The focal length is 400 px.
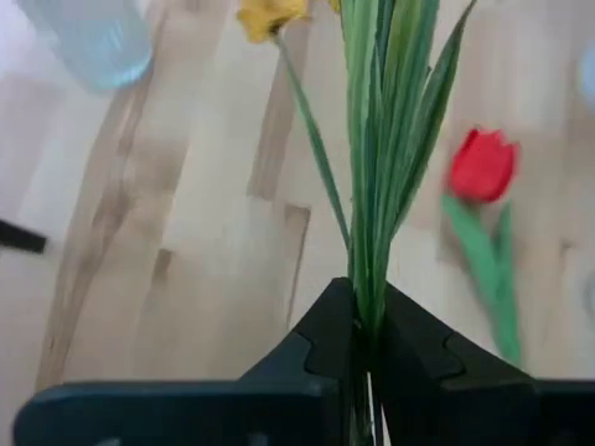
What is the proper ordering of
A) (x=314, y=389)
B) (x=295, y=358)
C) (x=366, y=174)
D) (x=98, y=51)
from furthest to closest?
(x=98, y=51) → (x=366, y=174) → (x=295, y=358) → (x=314, y=389)

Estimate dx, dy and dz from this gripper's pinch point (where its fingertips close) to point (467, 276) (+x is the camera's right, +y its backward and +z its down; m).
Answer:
(0.100, -0.160, 0.017)

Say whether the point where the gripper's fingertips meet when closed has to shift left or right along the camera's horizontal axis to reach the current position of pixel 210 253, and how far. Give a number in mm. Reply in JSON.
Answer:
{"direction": "left", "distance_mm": 75}

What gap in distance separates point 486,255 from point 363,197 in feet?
0.69

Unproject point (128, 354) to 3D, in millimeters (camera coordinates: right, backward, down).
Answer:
(-106, -257, 83)

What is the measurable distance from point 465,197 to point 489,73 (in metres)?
0.12

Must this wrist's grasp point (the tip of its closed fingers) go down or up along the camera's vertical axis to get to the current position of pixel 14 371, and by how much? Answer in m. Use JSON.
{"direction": "down", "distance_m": 0.072}

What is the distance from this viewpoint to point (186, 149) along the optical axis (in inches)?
11.40

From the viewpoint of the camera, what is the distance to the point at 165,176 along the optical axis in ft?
0.93

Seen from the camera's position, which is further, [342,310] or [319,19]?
[319,19]

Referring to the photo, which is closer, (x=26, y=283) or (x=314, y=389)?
(x=314, y=389)

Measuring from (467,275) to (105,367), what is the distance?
0.797 feet

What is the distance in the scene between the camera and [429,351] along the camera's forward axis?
0.07 m

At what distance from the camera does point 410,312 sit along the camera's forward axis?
8.1 cm

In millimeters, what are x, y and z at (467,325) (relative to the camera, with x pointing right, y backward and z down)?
(112, -255, 67)

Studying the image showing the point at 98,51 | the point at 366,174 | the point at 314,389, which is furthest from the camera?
the point at 98,51

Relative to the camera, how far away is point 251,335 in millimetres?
257

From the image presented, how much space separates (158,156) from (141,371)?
0.467 ft

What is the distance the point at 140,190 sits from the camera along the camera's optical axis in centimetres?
28.1

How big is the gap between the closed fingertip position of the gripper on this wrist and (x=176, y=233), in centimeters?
19.3

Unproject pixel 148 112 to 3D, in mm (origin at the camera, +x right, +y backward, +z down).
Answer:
(-106, -294, -79)

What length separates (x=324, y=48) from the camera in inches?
12.53

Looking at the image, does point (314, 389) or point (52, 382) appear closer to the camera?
point (314, 389)

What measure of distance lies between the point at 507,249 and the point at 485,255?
2.0 cm

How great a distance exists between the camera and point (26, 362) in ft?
0.85

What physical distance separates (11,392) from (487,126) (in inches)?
14.61

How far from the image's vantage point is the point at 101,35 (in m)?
0.25
